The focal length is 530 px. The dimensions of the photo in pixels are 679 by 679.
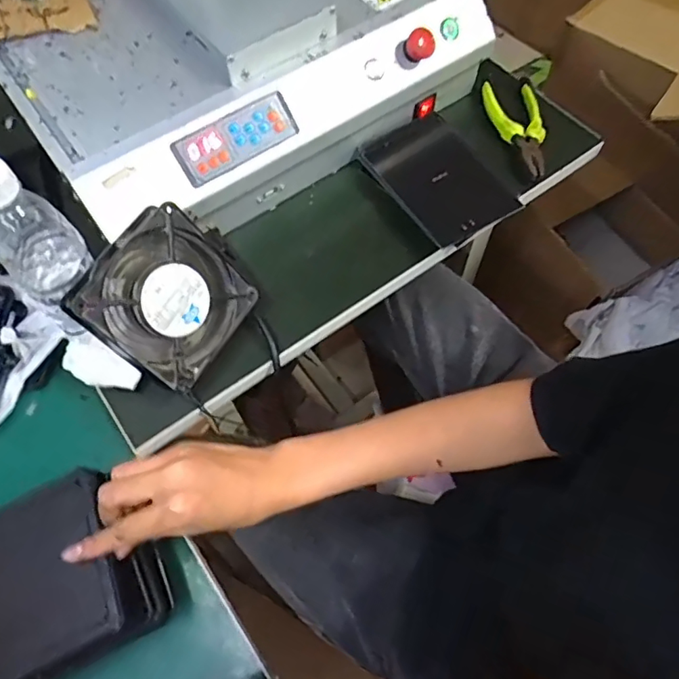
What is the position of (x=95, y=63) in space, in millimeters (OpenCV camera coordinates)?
(-232, -263, 510)

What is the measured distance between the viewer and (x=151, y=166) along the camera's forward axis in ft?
1.535

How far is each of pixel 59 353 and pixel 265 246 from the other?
0.225 metres

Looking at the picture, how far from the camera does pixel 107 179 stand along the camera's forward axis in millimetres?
456

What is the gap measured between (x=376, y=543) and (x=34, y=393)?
357 mm

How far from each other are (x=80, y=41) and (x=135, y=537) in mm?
471

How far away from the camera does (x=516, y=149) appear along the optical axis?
589 millimetres

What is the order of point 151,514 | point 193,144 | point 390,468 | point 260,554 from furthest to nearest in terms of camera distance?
point 260,554
point 193,144
point 390,468
point 151,514

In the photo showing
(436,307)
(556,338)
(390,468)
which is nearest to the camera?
(390,468)

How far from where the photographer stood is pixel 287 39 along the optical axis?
1.646 ft

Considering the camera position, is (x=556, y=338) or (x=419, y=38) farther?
(x=556, y=338)

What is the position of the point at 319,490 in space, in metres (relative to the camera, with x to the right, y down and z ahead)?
(-0.014, 0.111, 0.393)

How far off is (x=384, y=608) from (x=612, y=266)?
85.6 centimetres

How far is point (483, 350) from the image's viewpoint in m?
0.605

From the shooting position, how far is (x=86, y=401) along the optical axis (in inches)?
19.92

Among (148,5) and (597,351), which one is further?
(597,351)

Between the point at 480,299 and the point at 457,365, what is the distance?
10.1 cm

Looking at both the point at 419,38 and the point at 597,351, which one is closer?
the point at 419,38

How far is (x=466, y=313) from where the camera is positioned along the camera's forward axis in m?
0.634

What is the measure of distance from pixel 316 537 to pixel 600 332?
46.4 centimetres

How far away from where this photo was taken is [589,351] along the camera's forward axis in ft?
2.358

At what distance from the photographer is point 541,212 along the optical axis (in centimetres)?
99.5

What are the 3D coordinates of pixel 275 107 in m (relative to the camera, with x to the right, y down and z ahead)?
(-0.060, -0.216, 0.499)
